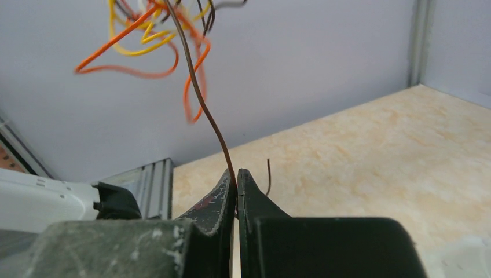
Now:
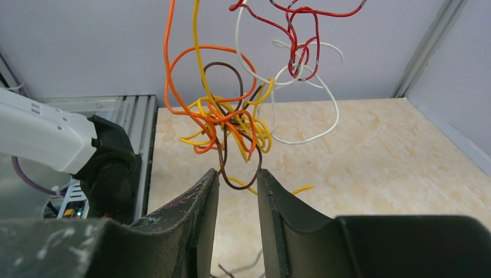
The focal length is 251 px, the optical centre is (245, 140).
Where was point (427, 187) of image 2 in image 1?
[480, 167]
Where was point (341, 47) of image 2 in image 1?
[330, 58]
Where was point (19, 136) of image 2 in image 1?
[24, 215]
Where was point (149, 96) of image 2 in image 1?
[164, 160]
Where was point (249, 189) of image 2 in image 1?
hidden
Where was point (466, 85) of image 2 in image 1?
[479, 47]
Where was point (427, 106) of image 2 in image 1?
[448, 84]
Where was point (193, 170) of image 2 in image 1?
hidden
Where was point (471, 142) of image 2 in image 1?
out of view
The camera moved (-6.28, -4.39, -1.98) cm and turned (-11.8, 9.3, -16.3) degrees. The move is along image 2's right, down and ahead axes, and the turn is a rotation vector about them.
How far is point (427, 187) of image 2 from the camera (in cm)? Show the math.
Same point in image 1: (480, 167)
Lens distortion: small
With the camera's turn undone = (480, 167) rotated by (11.8, -9.3, 16.3) degrees = (402, 166)
Disparity in x = 402 − 427 = -25 px
Pixels from centre = 402 − 245 = 157 px
Depth = (focal length × move right − pixels from centre × move ahead) ÷ disparity = (251 × (-6.28) − 157 × (-1.98)) ÷ (-25) = (-1576.28 − (-310.86)) ÷ (-25) = -1265.42 ÷ (-25) = 50.6 cm
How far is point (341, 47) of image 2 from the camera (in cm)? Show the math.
Same point in image 1: (330, 58)
Lens distortion: small
With the camera's turn undone = (330, 58) rotated by (11.8, -9.3, 16.3) degrees = (319, 26)
Disparity in x = 319 − 341 = -22 px
Pixels from centre = 319 − 245 = 74 px
Depth = (focal length × move right − pixels from centre × move ahead) ÷ disparity = (251 × (-6.28) − 74 × (-1.98)) ÷ (-22) = (-1576.28 − (-146.52)) ÷ (-22) = -1429.76 ÷ (-22) = 65.0 cm
